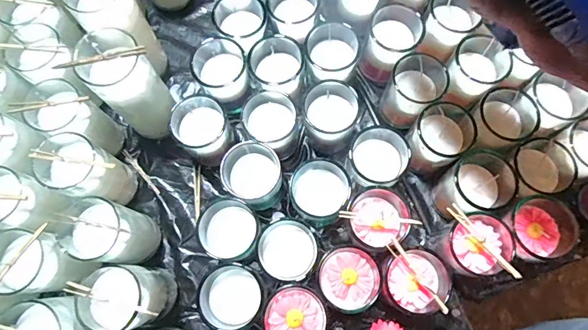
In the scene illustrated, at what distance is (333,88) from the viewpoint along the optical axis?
500 mm

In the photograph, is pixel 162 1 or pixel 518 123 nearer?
pixel 518 123

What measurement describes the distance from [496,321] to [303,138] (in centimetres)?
94.2

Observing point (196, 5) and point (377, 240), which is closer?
point (377, 240)

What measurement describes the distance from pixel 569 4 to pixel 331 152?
1.159 feet

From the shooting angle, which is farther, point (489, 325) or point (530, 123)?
point (489, 325)

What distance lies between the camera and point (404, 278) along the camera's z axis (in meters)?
0.442

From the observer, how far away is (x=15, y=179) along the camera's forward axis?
0.446m

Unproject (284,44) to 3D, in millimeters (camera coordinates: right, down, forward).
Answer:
(-13, -160, 524)

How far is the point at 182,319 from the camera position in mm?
502

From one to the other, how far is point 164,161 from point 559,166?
519mm

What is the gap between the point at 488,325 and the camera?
3.696ft

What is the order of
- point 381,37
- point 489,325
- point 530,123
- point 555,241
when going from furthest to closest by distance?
point 489,325 > point 381,37 > point 530,123 > point 555,241

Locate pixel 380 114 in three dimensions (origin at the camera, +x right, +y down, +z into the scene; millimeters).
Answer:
(126, -73, 577)

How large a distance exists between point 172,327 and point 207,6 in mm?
480

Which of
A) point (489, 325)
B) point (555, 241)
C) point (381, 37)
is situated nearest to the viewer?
point (555, 241)

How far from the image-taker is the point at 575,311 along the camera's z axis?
1156 millimetres

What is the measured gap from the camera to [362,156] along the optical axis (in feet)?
1.885

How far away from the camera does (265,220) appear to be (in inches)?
21.29

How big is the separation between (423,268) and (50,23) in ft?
1.792

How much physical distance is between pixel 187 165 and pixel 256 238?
0.173 metres

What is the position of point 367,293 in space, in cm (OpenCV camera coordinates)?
(8.2, 14.4, 44.3)

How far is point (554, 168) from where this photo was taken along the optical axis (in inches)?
19.27
